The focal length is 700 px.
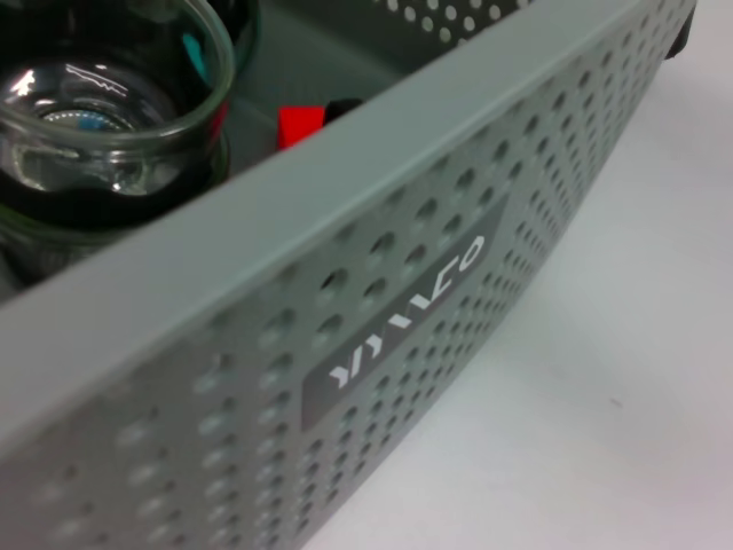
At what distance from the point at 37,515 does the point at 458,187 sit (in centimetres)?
7.3

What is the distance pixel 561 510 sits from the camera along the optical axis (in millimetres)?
217

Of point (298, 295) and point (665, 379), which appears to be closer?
point (298, 295)

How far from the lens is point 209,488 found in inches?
4.18

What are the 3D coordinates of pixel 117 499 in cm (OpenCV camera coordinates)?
(-2.9, 2.7, 8.6)

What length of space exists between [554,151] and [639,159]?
206mm

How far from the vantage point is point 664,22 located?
6.82 inches

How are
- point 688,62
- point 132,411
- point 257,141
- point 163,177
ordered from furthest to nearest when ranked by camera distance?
point 688,62 → point 257,141 → point 163,177 → point 132,411

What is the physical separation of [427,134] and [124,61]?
16.7 cm

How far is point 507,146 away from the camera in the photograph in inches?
4.63

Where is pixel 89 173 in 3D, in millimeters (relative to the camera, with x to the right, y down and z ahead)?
(-68, -27, 178)

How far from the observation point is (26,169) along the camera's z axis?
17.7cm

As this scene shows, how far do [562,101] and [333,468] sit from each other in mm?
90

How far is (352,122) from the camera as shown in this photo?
0.074m

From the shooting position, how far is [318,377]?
11.2 cm

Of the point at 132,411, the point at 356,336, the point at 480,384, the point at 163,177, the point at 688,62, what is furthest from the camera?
the point at 688,62

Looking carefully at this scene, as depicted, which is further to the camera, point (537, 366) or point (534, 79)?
point (537, 366)

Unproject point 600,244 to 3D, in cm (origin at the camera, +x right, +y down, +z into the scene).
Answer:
(10.0, -1.5, 29.2)

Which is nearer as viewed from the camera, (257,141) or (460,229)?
(460,229)

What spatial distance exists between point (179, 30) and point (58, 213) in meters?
0.065

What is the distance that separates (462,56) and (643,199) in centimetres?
25.5

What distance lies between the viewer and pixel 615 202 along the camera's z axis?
0.309 meters

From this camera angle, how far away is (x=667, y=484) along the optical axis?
0.746ft
